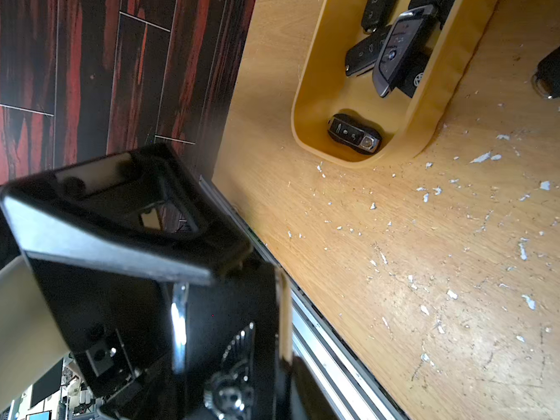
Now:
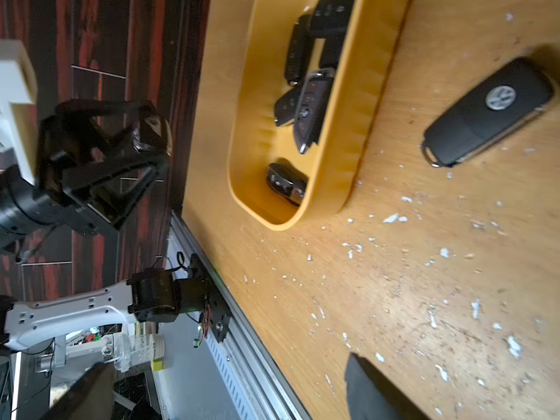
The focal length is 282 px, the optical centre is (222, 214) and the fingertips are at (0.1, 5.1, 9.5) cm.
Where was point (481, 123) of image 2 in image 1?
out of view
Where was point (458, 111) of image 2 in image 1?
out of view
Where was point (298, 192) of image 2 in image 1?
[369, 139]
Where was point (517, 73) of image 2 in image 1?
out of view
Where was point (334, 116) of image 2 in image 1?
[445, 44]
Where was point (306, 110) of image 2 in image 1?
[392, 51]
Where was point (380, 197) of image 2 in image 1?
[469, 138]
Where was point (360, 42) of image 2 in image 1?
out of view
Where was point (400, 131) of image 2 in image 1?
[502, 69]
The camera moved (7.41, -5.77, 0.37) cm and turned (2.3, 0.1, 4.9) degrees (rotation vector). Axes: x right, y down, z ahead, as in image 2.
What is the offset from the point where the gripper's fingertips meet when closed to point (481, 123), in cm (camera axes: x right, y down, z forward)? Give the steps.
Match in image 1: out of view, so can't triangulate
Depth ≈ 17.3 cm
Right of the camera ≈ 15.9 cm
Down from the camera ≈ -5.2 cm
Offset = (right, down, depth) - fingertips = (15.9, -5.2, 17.3) - (0.1, 5.1, 9.5) = (15.8, -10.3, 7.8) cm
Between the fingers? no
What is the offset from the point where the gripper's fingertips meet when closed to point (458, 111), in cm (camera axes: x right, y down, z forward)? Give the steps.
Match in image 1: out of view, so can't triangulate
Depth ≈ 18.4 cm
Right of the camera ≈ 15.4 cm
Down from the camera ≈ -6.3 cm
Offset = (right, down, depth) - fingertips = (15.4, -6.3, 18.4) - (0.1, 5.1, 9.5) = (15.3, -11.4, 8.9) cm
Between the fingers? no
